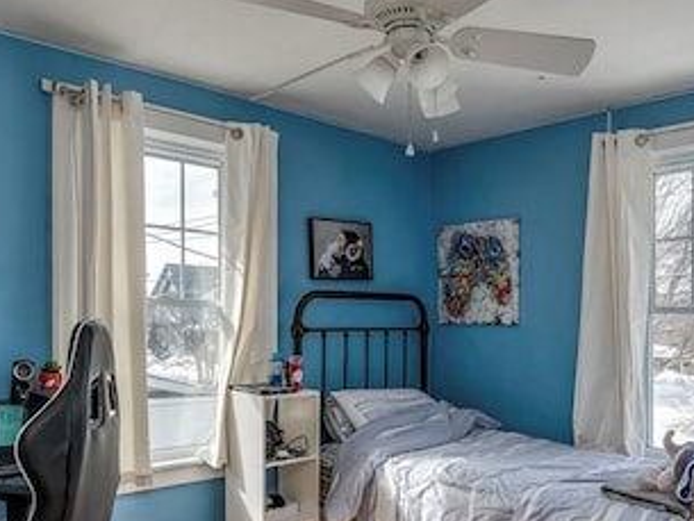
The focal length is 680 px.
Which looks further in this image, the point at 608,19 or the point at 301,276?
the point at 301,276

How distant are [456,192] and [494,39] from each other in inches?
96.7

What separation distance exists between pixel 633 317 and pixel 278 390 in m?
1.83

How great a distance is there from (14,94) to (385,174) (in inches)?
83.7

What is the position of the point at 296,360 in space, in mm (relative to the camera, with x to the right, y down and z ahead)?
(-248, 528, 3515)

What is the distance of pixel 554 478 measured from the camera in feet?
8.77

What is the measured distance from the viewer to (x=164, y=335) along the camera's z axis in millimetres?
3407

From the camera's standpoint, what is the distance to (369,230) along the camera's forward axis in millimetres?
4234

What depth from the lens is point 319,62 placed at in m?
3.21

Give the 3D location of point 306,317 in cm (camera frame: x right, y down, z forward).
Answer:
(-22, 34, 393)

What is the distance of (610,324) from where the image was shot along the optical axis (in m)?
3.40

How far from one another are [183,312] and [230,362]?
346 mm

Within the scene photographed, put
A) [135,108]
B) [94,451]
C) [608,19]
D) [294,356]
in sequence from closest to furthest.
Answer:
[94,451] < [608,19] < [135,108] < [294,356]

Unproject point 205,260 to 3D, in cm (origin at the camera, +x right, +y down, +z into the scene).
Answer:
(-70, 1, 354)

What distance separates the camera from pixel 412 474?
303 cm

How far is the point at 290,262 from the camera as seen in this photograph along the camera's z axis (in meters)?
3.89

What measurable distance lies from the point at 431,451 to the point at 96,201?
1.91m

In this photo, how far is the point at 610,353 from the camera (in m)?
3.39

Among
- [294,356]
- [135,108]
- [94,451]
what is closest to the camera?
[94,451]

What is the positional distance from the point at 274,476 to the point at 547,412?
1.59 meters

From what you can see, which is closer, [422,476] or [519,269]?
[422,476]

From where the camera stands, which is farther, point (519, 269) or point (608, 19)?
point (519, 269)

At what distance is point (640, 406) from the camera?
3.26 metres
